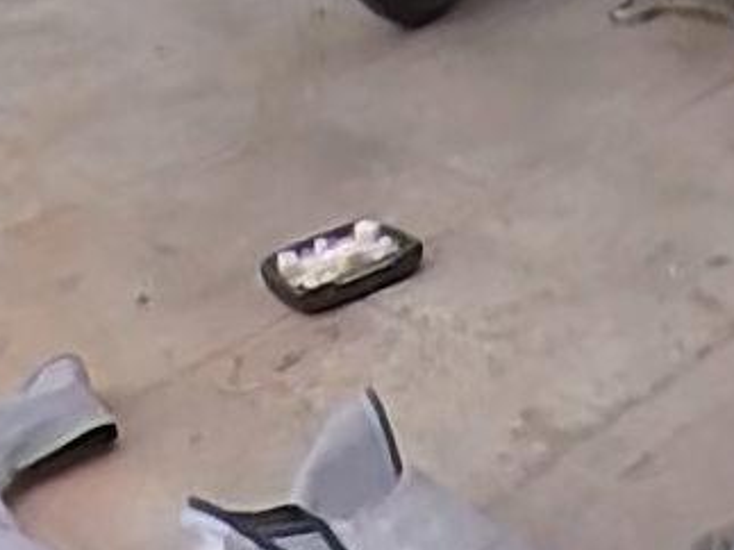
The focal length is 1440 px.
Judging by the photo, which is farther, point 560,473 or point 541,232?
point 541,232

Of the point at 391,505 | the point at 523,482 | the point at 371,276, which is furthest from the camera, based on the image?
the point at 371,276

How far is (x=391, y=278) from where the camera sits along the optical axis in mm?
1560

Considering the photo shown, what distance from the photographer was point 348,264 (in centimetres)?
156.7

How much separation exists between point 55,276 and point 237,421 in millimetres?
329

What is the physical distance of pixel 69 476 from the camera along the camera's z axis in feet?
4.108

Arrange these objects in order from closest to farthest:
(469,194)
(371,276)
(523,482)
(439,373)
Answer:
1. (523,482)
2. (439,373)
3. (371,276)
4. (469,194)

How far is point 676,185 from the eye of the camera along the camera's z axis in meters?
1.750

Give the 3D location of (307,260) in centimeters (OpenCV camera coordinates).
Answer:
(-6.4, -1.6, 155.8)

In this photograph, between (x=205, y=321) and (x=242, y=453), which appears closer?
(x=242, y=453)

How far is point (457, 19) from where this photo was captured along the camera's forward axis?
2346mm

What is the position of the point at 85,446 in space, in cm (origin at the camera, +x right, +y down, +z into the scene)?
(-24.9, 15.2, 126.9)

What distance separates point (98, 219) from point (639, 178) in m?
0.665

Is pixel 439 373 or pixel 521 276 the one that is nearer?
pixel 439 373

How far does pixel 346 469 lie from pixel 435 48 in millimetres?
1306

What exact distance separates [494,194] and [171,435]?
0.602m

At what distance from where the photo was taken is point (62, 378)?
127.6 cm

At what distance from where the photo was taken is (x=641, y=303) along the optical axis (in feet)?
4.878

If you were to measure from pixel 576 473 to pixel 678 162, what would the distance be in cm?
68.9

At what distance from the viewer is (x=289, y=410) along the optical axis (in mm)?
1379

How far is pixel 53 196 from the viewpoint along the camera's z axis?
168.1 centimetres

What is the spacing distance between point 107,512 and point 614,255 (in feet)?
2.165

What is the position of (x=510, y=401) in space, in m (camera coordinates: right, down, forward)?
(0.133, 0.118, 1.345)
